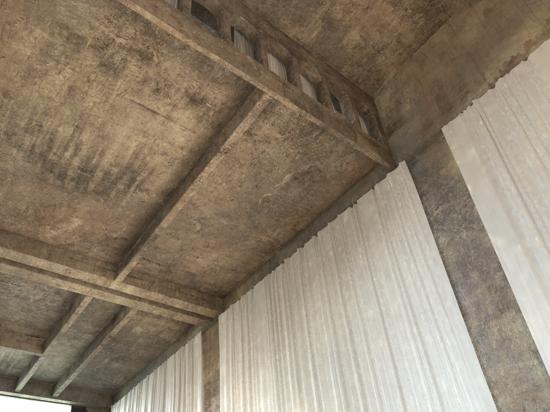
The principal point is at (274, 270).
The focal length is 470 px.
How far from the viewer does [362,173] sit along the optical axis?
1146 centimetres

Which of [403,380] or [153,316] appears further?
[153,316]

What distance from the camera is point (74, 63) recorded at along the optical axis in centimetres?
866

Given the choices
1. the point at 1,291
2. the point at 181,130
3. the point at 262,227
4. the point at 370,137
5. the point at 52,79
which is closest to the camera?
the point at 52,79

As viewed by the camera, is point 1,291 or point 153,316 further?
point 153,316

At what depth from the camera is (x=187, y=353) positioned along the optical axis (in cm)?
1606

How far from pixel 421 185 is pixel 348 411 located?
4.88 m

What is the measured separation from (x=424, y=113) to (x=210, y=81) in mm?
4775

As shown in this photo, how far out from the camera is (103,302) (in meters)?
15.1

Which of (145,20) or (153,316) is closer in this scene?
(145,20)

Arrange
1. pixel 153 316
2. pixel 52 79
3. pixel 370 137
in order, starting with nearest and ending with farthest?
pixel 52 79
pixel 370 137
pixel 153 316

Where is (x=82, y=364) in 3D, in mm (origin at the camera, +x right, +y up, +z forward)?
(-7055, -3477, 17295)

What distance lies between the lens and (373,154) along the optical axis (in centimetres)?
1026

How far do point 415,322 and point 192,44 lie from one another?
6.28m

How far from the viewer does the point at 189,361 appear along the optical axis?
15.6 m

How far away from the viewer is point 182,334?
1720 cm

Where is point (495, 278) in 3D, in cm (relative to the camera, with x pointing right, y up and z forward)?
(369, -14, 791)

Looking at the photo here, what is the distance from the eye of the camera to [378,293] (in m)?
9.76

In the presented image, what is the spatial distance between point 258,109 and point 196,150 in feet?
6.66

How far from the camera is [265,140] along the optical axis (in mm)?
10424

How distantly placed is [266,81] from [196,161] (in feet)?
8.95

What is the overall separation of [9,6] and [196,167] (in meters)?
4.38

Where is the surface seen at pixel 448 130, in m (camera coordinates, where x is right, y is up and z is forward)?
(3.51, 2.82, 9.54)
